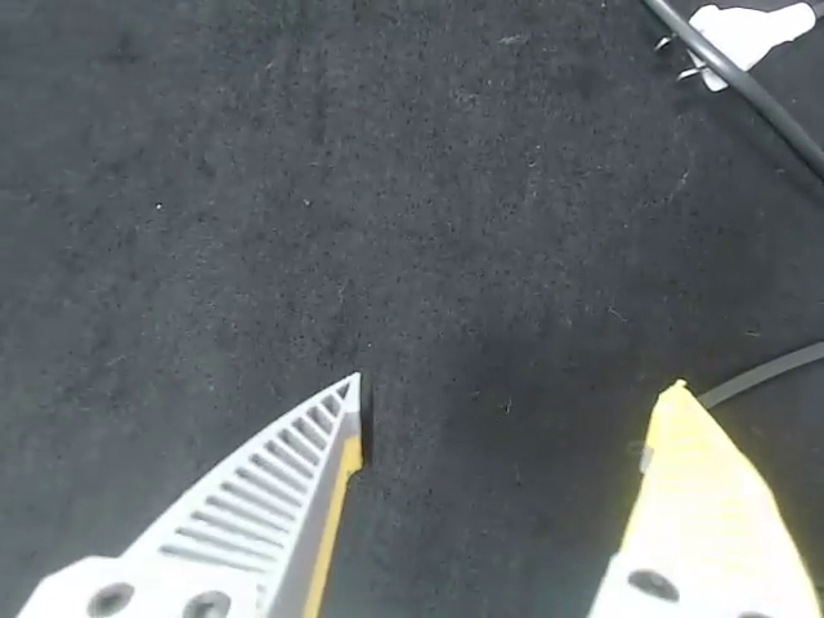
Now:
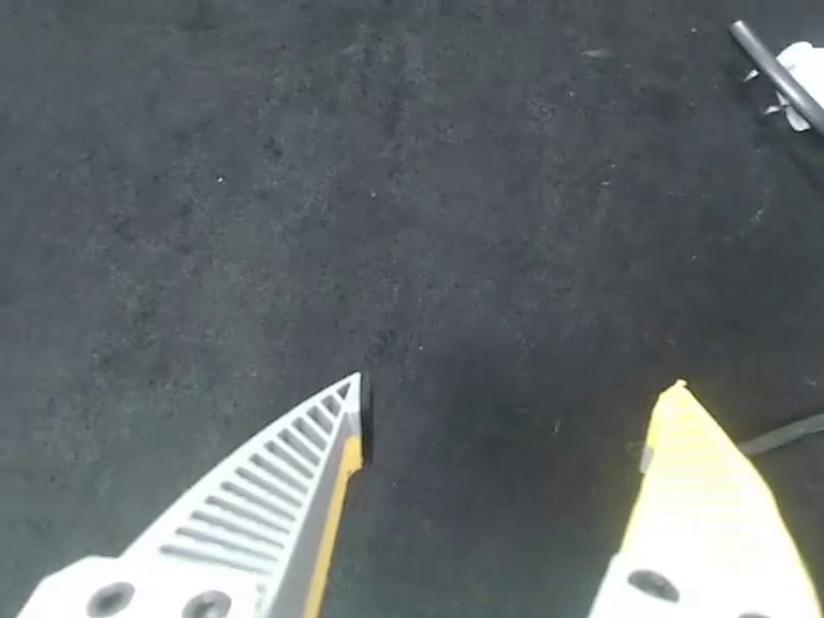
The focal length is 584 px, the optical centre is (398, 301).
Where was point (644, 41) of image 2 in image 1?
[556, 22]
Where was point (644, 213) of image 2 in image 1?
[573, 189]
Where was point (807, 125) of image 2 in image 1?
[724, 84]
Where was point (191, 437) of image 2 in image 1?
[157, 455]
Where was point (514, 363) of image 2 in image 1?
[462, 349]
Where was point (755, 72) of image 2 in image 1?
[665, 39]
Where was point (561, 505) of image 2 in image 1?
[522, 480]
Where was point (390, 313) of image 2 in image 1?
[337, 315]
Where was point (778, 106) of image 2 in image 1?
[694, 69]
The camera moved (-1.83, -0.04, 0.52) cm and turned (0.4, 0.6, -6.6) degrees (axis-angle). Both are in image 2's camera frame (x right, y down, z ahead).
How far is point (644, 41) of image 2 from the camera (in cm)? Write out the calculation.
Match in image 1: (556, 22)
Lens distortion: small
With the camera's turn undone = (556, 22) rotated by (-0.4, -0.6, 6.6) degrees = (580, 47)
Shift in x = 580 - 644 = -64 px
Pixels from centre = 580 - 398 = 182 px
Depth = (focal length * move right - pixels from centre * move ahead) / shift = (584 * (-1.83) - 182 * 0.52) / (-64) = (-1068.72 - 94.64) / (-64) = -1163.36 / (-64) = 18.2 cm
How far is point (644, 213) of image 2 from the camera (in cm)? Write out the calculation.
Match in image 1: (573, 189)
Lens distortion: small
With the camera's turn undone = (573, 189) rotated by (-0.4, -0.6, 6.6) degrees = (578, 214)
Shift in x = 578 - 644 = -66 px
Pixels from centre = 578 - 398 = 180 px
Depth = (focal length * move right - pixels from centre * move ahead) / shift = (584 * (-1.83) - 180 * 0.52) / (-66) = (-1068.72 - 93.6) / (-66) = -1162.32 / (-66) = 17.6 cm
